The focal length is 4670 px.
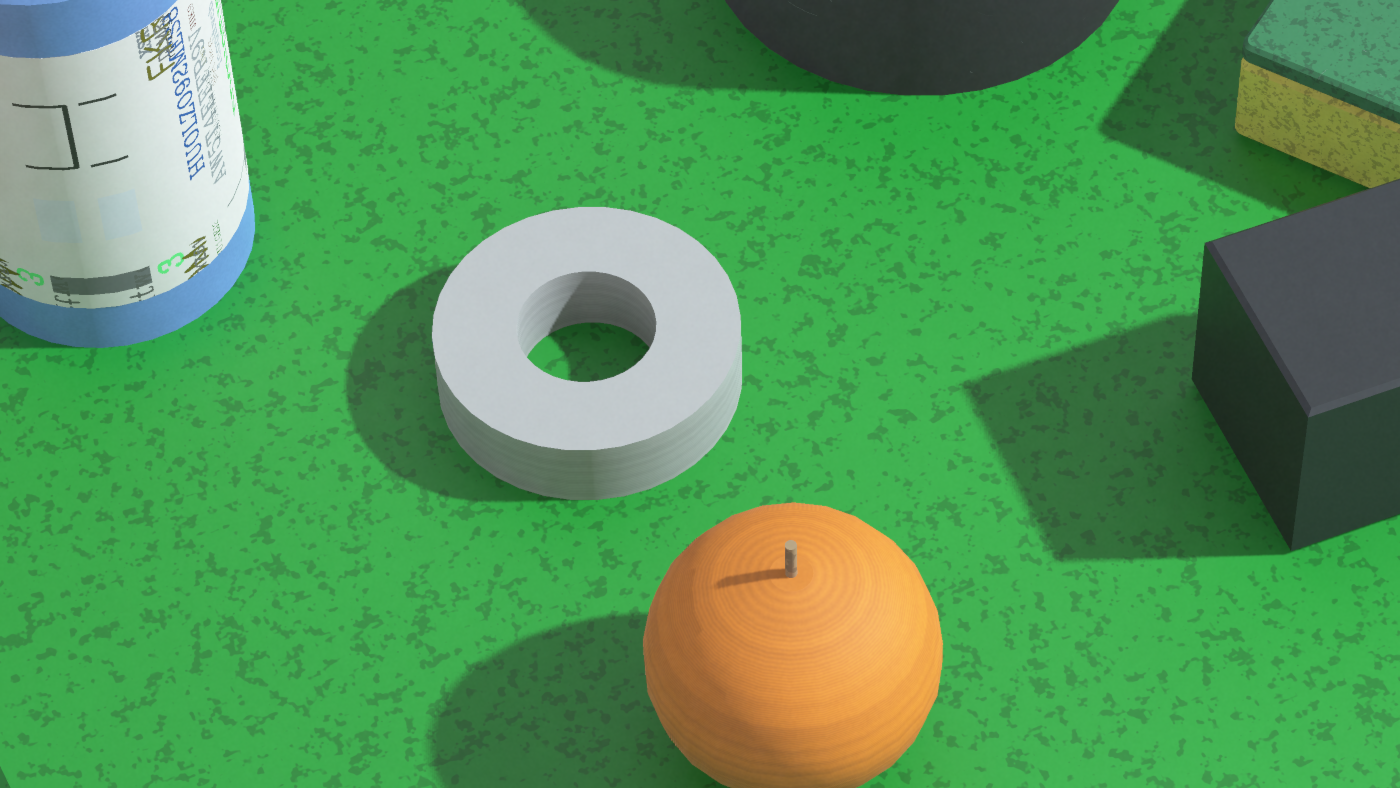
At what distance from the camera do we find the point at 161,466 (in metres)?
1.069

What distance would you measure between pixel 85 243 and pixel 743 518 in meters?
0.174

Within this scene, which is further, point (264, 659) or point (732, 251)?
point (732, 251)

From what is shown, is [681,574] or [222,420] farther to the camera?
[222,420]

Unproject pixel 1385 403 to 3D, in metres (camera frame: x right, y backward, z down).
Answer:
(0.148, -1.012, 0.002)

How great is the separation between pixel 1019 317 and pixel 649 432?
0.099m

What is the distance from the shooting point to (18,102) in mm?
1021

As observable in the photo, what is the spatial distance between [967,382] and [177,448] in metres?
0.182

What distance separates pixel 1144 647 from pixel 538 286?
0.163 meters

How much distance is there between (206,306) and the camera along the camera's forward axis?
1094 millimetres

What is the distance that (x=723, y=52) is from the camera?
114.0 centimetres

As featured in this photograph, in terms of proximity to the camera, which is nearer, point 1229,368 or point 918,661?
point 918,661

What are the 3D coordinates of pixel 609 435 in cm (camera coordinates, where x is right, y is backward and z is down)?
(-2.0, -104.7, 0.9)

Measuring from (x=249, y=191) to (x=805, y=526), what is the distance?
190 millimetres

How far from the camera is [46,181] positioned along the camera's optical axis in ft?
3.418

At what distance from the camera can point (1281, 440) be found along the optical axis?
3.368 feet

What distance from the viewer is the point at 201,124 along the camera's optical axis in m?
1.052

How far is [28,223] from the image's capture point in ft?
3.464

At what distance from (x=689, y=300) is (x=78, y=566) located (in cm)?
15.1

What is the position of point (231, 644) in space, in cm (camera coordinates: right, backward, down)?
(-10.4, -103.8, 5.6)

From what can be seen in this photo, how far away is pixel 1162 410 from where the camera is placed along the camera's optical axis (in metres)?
1.071
